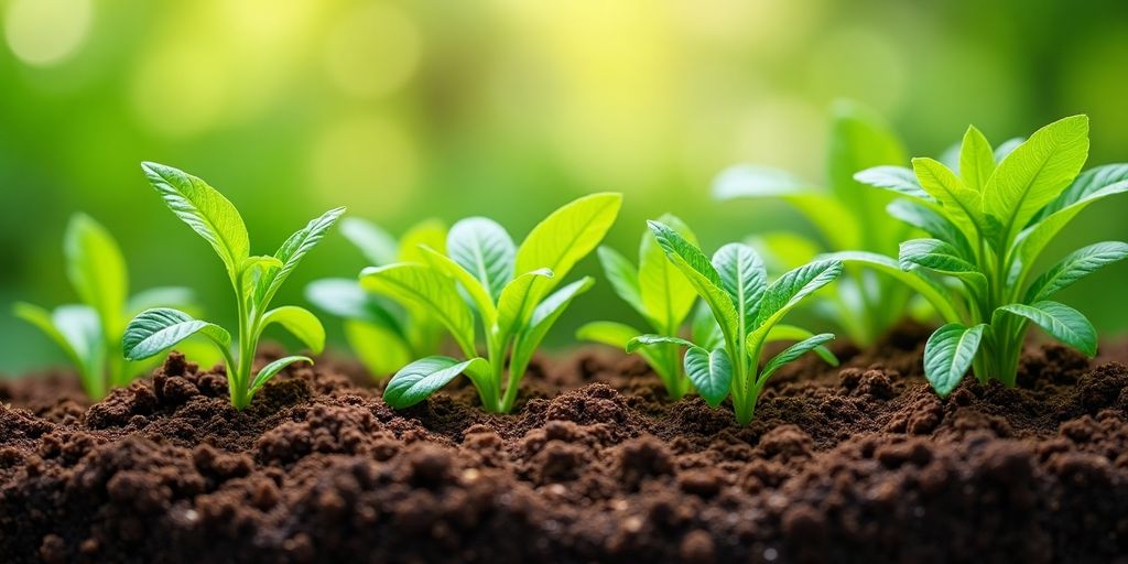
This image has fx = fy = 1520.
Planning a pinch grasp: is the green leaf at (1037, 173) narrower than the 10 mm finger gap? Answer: no
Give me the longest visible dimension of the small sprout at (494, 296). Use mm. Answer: 110 mm
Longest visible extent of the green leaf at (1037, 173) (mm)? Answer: 46 mm
